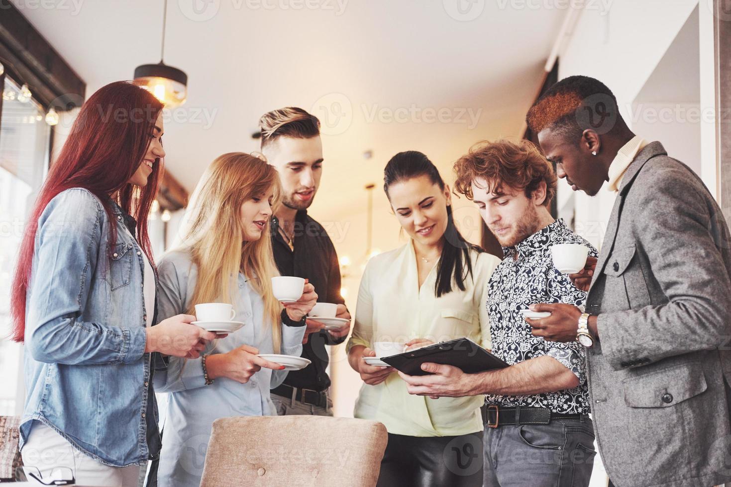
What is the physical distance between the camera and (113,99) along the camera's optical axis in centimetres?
174

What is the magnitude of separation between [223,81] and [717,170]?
13.0ft

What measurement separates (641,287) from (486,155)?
2.73ft

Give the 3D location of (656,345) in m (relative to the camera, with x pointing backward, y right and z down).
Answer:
(-1.32, 0.57, 0.20)

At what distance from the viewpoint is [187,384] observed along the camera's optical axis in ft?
6.48

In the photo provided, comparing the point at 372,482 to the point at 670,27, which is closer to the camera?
the point at 372,482

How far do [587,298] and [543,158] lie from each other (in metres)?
0.75

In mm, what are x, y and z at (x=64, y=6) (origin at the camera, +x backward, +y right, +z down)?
(-4297, -1911, -1505)

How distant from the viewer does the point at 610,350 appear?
1383 mm

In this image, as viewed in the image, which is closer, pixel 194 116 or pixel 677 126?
pixel 677 126

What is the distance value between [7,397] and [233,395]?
3230mm

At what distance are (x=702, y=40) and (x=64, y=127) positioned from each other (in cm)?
453

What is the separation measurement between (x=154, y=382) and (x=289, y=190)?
3.77 feet

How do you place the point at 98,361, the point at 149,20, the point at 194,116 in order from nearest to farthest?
the point at 98,361, the point at 149,20, the point at 194,116

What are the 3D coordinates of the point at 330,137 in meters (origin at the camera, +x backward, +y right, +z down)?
(-6.33, -0.33, -0.99)

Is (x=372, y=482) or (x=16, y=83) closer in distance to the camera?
(x=372, y=482)

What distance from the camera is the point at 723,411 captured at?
1.31 m

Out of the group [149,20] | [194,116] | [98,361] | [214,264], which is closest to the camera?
[98,361]

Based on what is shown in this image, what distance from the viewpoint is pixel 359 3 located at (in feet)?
13.7

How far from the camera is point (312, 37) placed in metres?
4.60

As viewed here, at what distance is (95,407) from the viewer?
154 cm

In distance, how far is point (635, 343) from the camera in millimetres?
1345

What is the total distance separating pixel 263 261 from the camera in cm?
225
